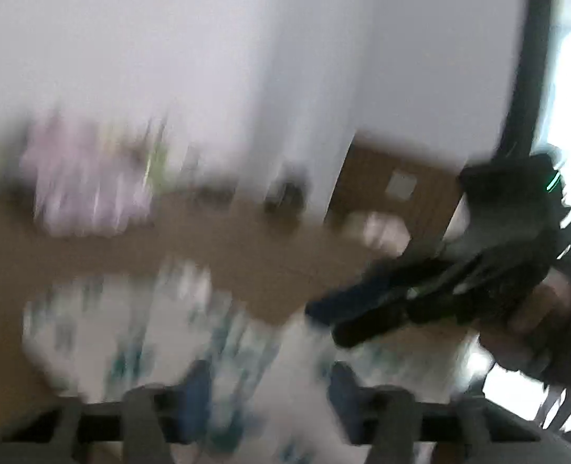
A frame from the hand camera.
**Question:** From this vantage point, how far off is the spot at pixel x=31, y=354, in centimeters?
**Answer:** 20.8cm from the camera.

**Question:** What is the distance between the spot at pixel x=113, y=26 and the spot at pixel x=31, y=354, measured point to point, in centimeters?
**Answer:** Straight line: 69.3cm.

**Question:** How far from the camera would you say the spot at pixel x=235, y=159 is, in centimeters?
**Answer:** About 106.6cm.

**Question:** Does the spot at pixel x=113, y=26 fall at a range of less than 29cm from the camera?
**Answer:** No

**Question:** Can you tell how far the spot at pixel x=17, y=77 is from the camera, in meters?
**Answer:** 0.544m.

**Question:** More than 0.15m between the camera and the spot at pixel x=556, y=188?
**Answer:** Yes

